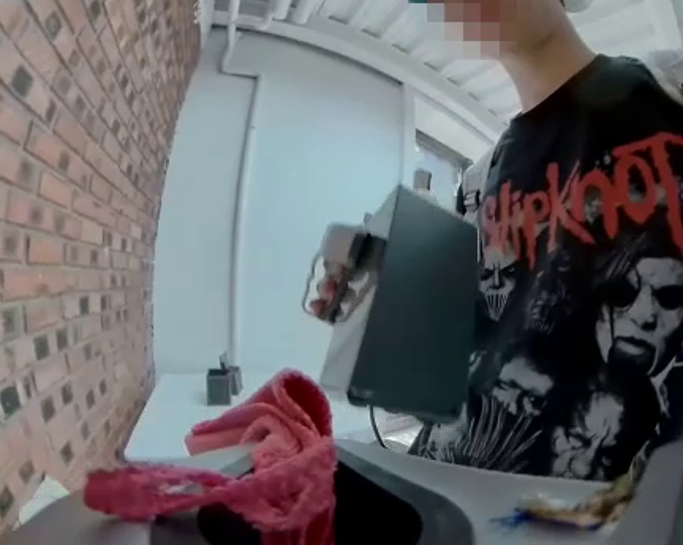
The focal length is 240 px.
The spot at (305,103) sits 126.7 cm from the camera.
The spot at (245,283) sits 110.2 cm from the camera.
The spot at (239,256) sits 109.3 cm from the camera.
